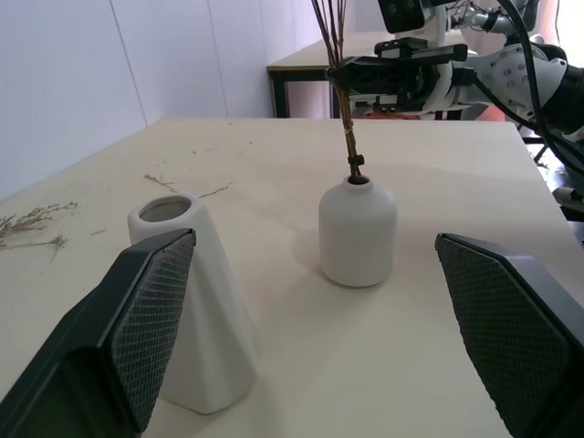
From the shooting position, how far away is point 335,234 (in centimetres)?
29.8

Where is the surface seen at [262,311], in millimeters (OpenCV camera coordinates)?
(-25, 77, 305)

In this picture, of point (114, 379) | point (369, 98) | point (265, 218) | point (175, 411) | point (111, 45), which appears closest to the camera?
point (114, 379)

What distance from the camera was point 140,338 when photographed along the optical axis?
0.067 metres

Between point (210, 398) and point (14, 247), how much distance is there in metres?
0.365

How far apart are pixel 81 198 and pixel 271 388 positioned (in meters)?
0.441

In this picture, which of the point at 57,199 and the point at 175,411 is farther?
the point at 57,199

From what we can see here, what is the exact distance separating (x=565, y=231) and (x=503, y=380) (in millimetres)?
380

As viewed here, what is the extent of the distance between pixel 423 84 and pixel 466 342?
0.287 m

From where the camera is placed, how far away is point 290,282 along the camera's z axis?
33.7 cm

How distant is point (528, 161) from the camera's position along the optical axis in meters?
0.529

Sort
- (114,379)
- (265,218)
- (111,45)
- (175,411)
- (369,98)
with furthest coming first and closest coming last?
(111,45) → (265,218) → (369,98) → (175,411) → (114,379)

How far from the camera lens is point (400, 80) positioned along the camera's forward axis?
0.311m

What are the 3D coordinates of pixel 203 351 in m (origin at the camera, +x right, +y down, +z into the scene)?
(-0.051, 0.075, 0.205)

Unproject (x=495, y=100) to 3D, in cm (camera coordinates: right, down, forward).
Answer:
(19.8, -11.6, 34.6)

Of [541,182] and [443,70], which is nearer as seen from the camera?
[443,70]

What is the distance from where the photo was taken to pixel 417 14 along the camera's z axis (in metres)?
0.309

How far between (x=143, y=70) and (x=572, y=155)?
0.790m

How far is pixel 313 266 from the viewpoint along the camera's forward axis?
0.353m

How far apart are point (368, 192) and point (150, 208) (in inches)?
6.68

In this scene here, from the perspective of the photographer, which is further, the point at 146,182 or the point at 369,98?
the point at 146,182

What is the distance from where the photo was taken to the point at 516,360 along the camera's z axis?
0.068 metres

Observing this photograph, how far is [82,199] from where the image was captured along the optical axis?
0.532 metres
